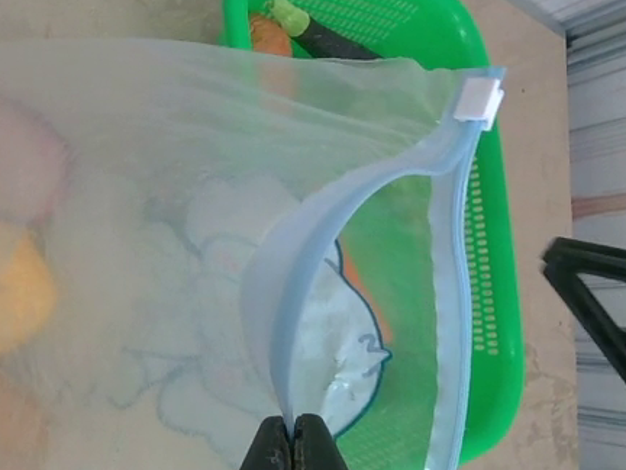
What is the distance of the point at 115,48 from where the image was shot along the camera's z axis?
0.374m

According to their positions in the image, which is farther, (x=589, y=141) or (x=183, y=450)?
(x=589, y=141)

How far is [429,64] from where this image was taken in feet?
1.688

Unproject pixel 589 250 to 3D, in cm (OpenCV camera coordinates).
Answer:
(12.6, 0.7, 26.4)

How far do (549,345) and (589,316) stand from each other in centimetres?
49.0

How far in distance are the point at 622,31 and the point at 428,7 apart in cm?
50.5

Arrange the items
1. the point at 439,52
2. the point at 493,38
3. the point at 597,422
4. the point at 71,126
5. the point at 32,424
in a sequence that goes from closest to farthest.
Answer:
1. the point at 32,424
2. the point at 71,126
3. the point at 439,52
4. the point at 493,38
5. the point at 597,422

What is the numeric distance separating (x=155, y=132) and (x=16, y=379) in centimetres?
17.1

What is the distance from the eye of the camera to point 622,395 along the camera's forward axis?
0.769m

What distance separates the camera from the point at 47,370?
1.052 feet

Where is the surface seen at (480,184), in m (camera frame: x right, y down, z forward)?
(0.144, -0.043, 0.496)

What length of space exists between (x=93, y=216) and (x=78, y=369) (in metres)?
0.094

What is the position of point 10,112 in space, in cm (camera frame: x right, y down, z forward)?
(-18.2, -7.4, 33.0)

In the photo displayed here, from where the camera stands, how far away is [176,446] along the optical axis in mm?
351

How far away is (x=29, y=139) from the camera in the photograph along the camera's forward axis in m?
0.334

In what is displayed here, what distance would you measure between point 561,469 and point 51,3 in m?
0.727

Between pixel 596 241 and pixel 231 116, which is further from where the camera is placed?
pixel 596 241

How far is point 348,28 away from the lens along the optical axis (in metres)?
0.474

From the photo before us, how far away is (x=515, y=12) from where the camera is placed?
74.3 centimetres

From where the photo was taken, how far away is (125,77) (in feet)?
1.212

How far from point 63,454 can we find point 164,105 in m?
0.224

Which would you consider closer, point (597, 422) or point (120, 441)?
point (120, 441)

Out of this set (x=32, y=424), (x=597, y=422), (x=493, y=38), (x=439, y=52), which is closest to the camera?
(x=32, y=424)
